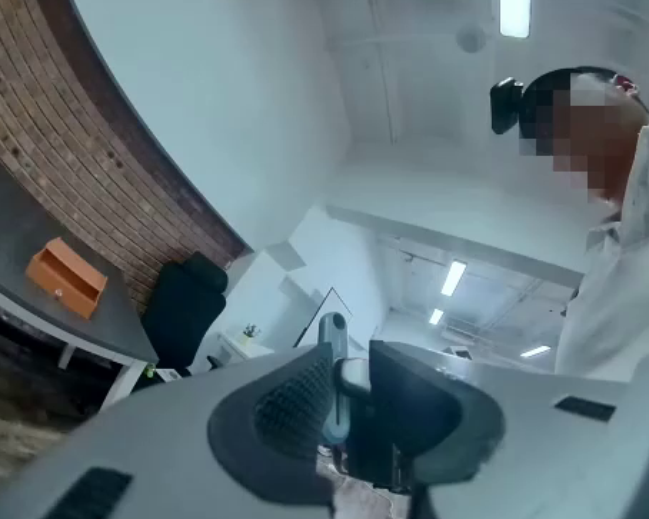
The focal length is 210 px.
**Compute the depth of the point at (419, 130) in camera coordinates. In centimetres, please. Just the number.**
175.4

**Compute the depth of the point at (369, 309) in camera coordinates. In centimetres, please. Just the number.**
478.9

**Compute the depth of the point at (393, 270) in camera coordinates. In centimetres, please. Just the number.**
427.2

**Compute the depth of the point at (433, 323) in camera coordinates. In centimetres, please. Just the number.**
521.9

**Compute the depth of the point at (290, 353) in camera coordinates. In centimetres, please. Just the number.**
10.0

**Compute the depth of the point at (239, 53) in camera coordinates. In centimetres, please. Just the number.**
94.7

